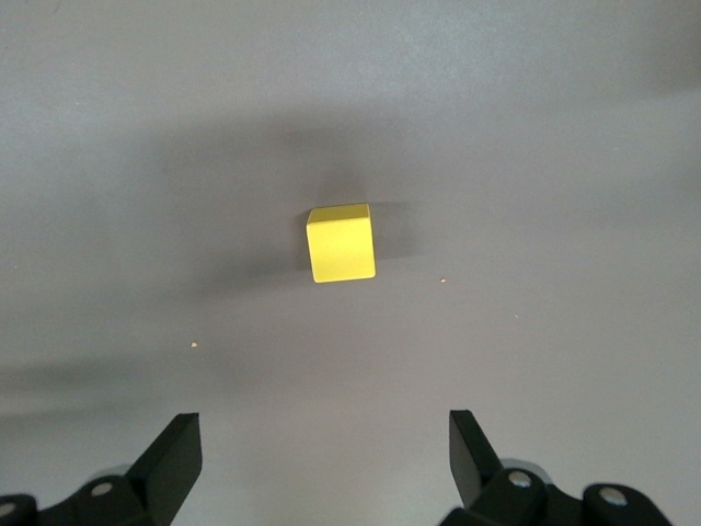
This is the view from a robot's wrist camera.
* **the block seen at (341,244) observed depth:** 32.7 cm.
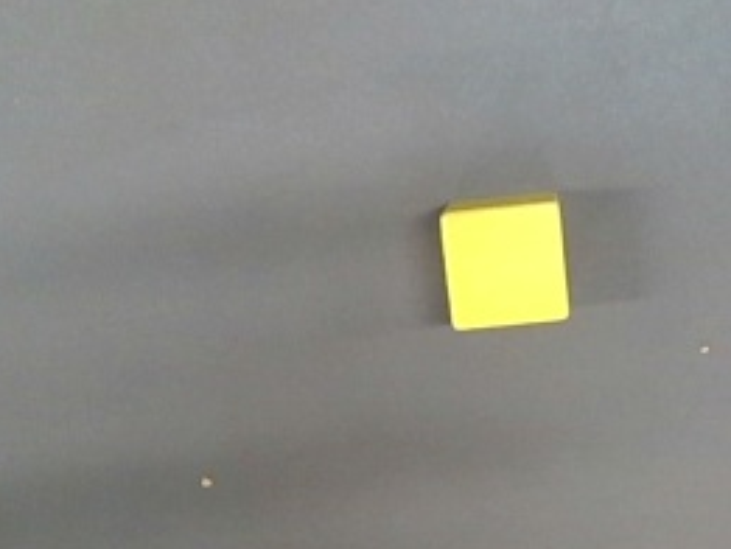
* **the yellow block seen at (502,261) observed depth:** 44.6 cm.
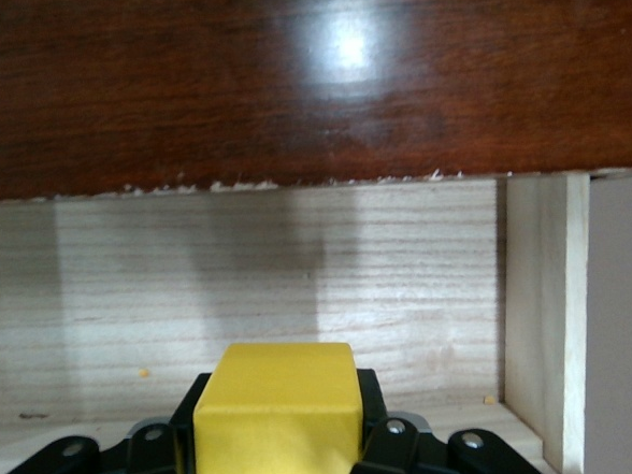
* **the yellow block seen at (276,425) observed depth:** 12.1 cm.
